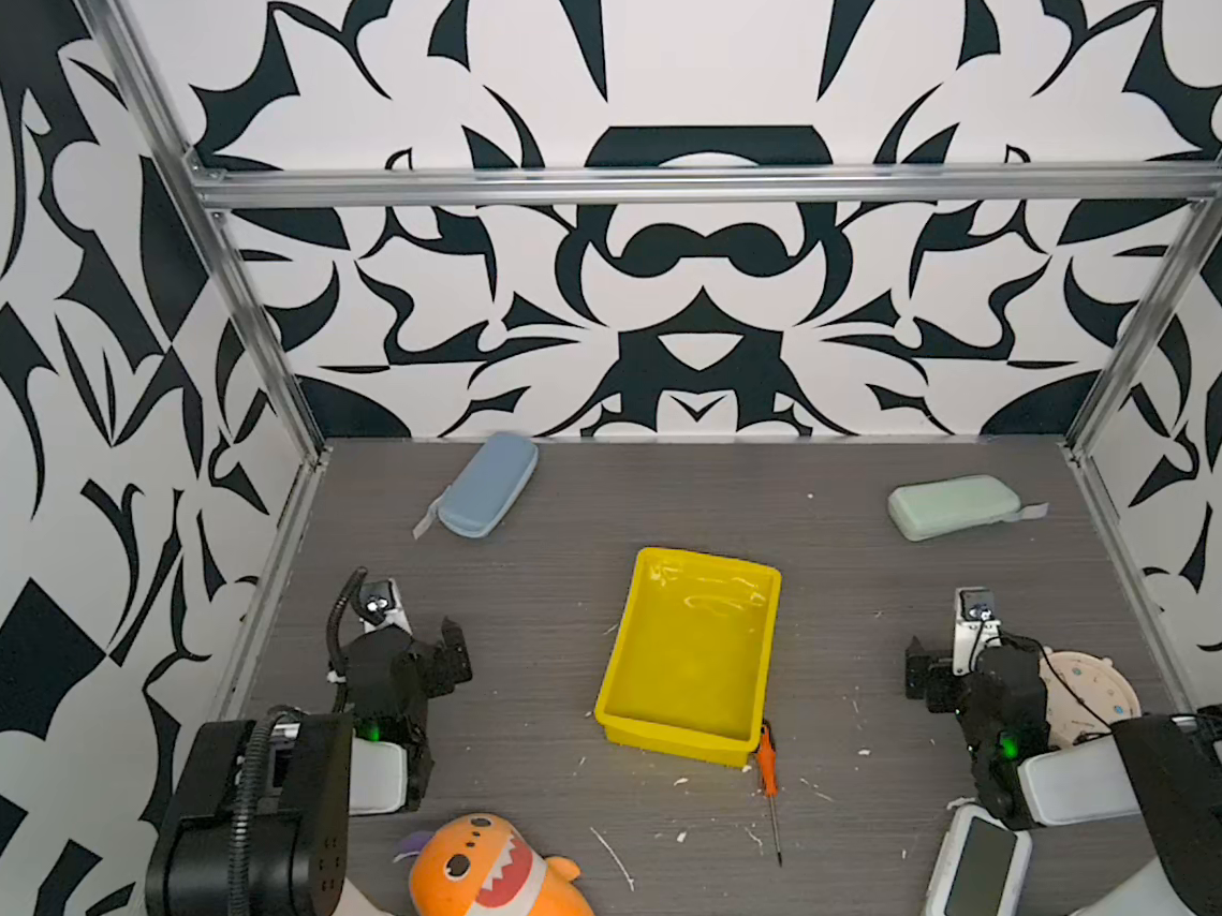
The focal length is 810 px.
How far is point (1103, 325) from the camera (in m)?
1.13
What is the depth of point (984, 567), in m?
1.12
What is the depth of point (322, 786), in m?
0.49
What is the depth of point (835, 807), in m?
0.89
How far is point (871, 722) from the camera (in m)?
0.95
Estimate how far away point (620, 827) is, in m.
0.87
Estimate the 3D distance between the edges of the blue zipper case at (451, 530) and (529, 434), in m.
0.19
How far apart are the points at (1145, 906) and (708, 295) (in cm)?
83.1
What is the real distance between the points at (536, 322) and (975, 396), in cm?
65.9
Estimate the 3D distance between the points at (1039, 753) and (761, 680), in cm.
28.8
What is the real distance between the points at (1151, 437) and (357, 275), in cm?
108.4
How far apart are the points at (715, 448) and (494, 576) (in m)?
0.40
